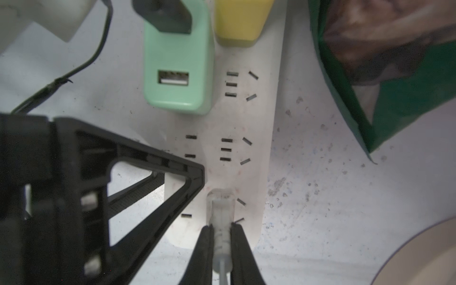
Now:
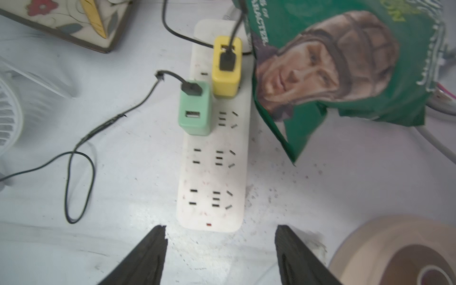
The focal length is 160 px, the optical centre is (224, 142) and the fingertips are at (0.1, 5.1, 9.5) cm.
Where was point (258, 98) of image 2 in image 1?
[328, 36]
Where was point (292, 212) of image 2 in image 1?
[337, 212]
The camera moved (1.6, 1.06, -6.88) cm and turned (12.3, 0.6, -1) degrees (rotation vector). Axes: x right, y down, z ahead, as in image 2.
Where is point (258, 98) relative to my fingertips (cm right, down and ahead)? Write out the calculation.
Match in image 1: (328, 36)
Lens distortion: small
With the camera's turn undone = (328, 36) rotated by (-12.3, -0.6, 1) degrees = (316, 82)
Parallax in x = 316 − 258 = 58 px
Pixels from centre = 316 − 224 = 92 px
Depth = (focal length × move right − pixels from centre × move ahead) / parallax = (160 × 1.6 − 92 × (-6.88)) / 58 = (256 − (-632.96)) / 58 = 888.96 / 58 = 15.3 cm
Right of the camera ≈ 3.4 cm
Down from the camera ≈ -3.9 cm
From the fingertips = (right, down, depth) − fingertips = (3.4, -3.9, 15.3) − (0.1, 5.1, 9.5) = (3.3, -9.0, 5.8) cm
Between the fingers? no
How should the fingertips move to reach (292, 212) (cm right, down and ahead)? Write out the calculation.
Match in image 1: (337, 212)
Lens distortion: small
With the camera's turn undone = (337, 212) rotated by (-12.3, -0.6, 1) degrees = (347, 259)
Parallax in x = 347 − 292 = 55 px
Pixels from centre = 347 − 224 = 123 px
Depth = (focal length × move right − pixels from centre × move ahead) / parallax = (160 × 1.6 − 123 × (-6.88)) / 55 = (256 − (-846.24)) / 55 = 1102.24 / 55 = 20.0 cm
Right of the camera ≈ 8.6 cm
Down from the camera ≈ 8.2 cm
From the fingertips = (right, down, depth) − fingertips = (8.6, 8.2, 20.0) − (0.1, 5.1, 9.5) = (8.5, 3.1, 10.5) cm
Between the fingers? no
